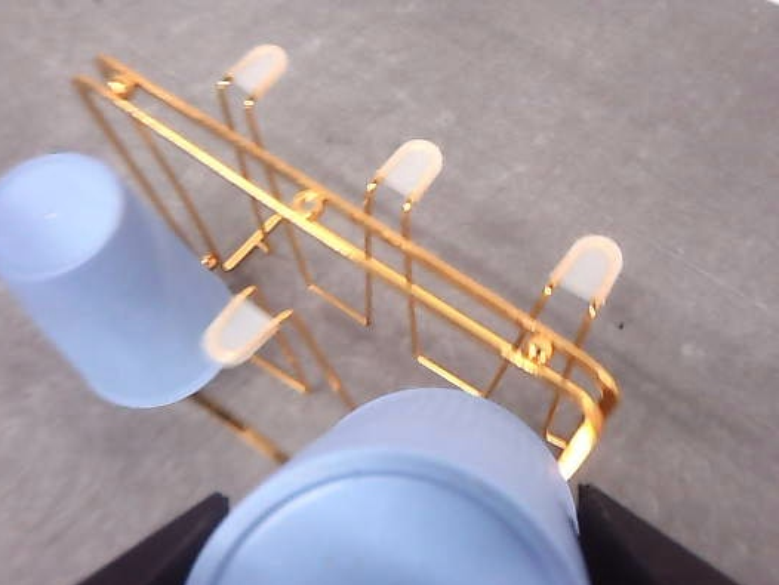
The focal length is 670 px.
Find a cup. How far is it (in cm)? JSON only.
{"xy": [99, 283], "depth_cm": 25.4}
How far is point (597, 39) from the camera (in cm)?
47.2
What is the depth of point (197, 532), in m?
0.103
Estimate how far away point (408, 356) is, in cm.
38.3
